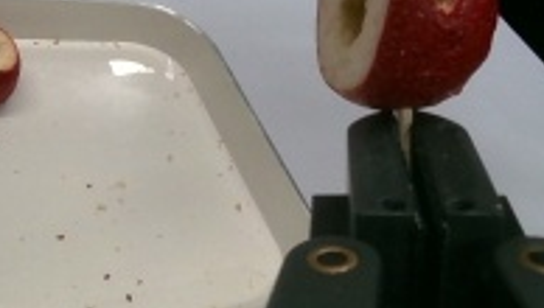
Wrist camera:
Compute the depth difference, the white tray @ 208,141 minus the surface at 340,68. Give it in m.
Subtracting the depth of the surface at 340,68 from that of the white tray @ 208,141 gives 0.158 m.
Camera-wise, the surface at 96,191 or the surface at 405,284, which is closer?
Looking at the surface at 96,191 and the surface at 405,284, what sits nearer the lens is the surface at 405,284.
how far is it the white tray @ 208,141 to the surface at 408,247
Give it in m.
The real-world distance between the white tray @ 208,141 and the surface at 408,247 is approximately 0.185 m.
How far is the surface at 96,191 away from the surface at 405,284 in m?
From the surface at 96,191 to the surface at 405,284 it is 0.158 m.
What's the range from the camera to the surface at 321,107 in m?
The photo places the surface at 321,107 at a depth of 0.311 m.
depth of the surface at 169,155
Give it in m.
Along the camera's viewing axis, the surface at 169,155 is 0.241 m out.
